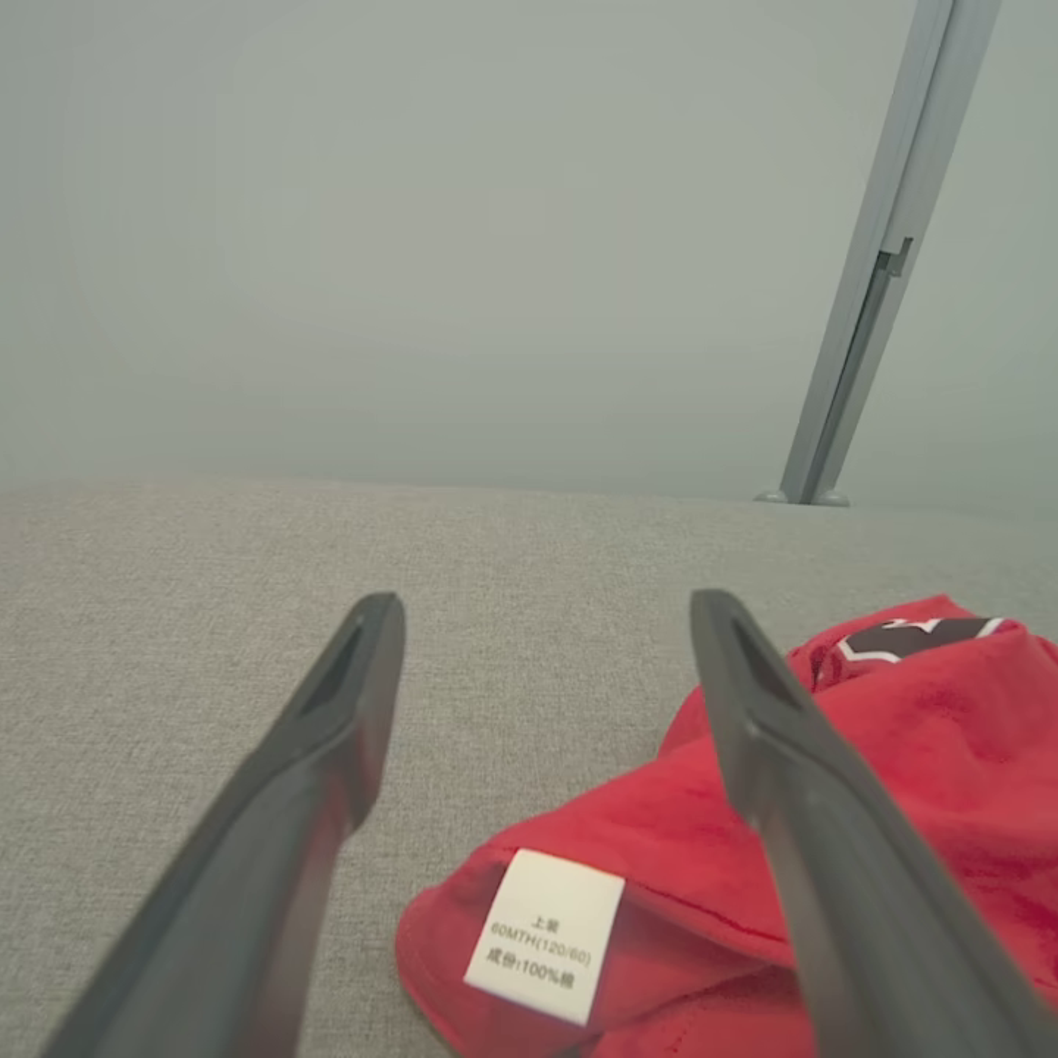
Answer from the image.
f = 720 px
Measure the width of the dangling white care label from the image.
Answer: Maybe 0.026 m.
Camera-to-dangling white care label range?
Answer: It's roughly 0.151 m from the lens.
